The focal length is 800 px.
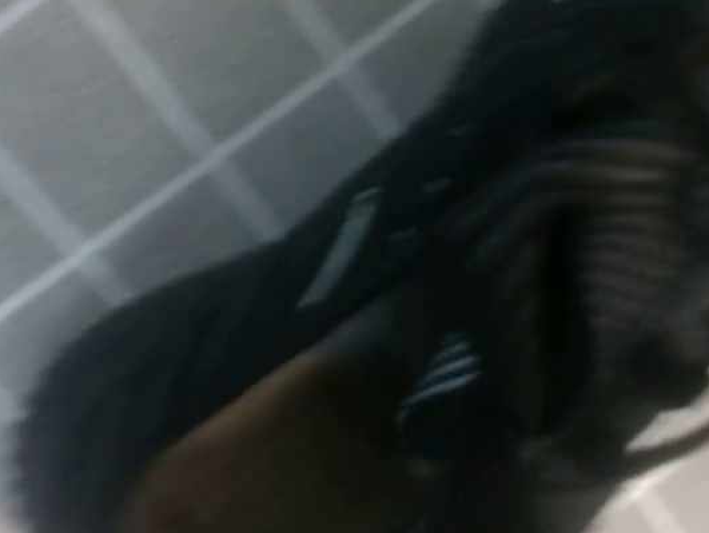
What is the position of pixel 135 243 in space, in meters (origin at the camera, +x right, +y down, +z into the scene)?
(-0.051, -0.005, 0.186)

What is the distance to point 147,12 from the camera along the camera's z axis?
0.178 metres

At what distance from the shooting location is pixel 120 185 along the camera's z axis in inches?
7.22

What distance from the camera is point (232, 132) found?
0.613 feet

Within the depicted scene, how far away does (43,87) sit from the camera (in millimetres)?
176

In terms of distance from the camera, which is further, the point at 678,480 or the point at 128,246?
the point at 678,480

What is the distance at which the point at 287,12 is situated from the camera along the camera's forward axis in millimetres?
185

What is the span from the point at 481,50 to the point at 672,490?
13.4 centimetres

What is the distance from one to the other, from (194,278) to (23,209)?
0.131ft

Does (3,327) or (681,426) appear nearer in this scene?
(3,327)

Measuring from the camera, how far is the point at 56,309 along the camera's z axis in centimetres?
18.5

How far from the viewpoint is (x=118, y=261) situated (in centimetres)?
18.6

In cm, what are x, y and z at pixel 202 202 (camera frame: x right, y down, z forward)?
(-3.6, -1.5, 18.8)

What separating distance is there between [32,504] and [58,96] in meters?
0.093

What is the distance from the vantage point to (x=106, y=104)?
0.179 metres

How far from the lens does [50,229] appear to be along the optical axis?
0.596ft

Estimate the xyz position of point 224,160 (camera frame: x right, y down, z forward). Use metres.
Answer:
(-0.030, -0.024, 0.187)

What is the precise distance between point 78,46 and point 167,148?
0.028m

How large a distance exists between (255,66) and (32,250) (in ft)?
0.214

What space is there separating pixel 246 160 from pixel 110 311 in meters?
0.048

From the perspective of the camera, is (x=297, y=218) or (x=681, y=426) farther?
(x=681, y=426)
